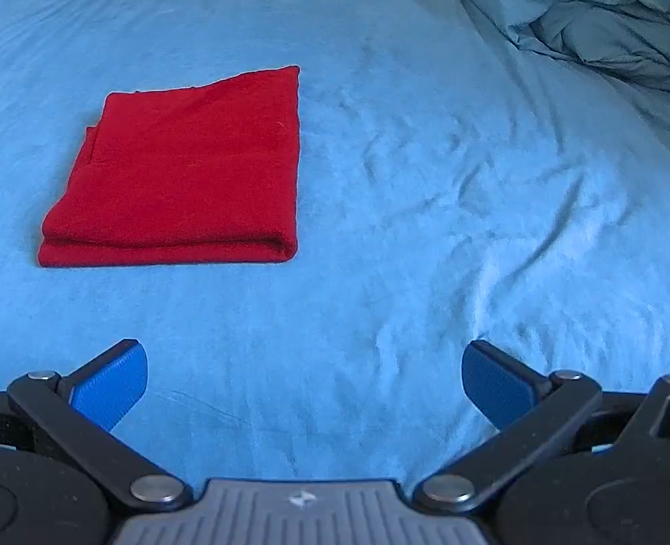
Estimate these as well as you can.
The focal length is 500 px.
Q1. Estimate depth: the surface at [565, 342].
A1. Depth: 35.5 centimeters.

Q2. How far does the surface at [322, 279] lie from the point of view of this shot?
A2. It's 39.2 centimeters away.

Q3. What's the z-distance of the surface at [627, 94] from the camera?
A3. Around 62.1 centimeters.

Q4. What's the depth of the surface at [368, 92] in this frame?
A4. 59.3 centimeters.

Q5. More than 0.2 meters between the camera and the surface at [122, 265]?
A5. Yep.

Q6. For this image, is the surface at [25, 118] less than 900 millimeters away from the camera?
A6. Yep.

